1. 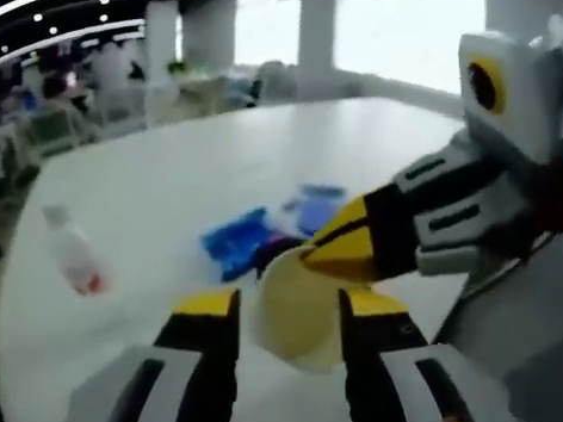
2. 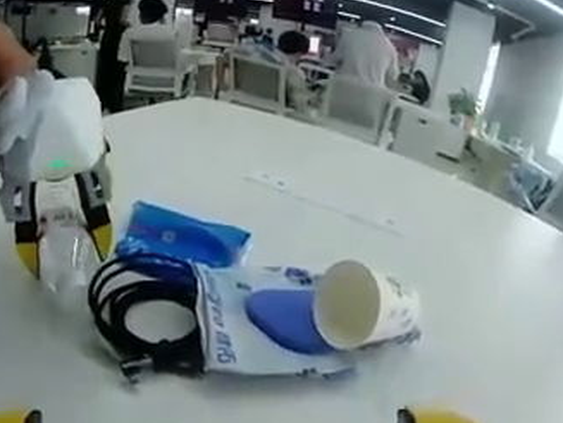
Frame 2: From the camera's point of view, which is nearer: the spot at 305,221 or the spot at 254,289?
spot at 254,289
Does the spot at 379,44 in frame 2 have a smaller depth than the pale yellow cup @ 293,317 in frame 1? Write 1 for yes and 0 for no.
0
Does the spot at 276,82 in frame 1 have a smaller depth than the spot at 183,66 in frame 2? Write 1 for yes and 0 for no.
1
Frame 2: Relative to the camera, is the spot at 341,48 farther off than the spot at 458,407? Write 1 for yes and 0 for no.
1
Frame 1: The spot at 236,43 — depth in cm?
389
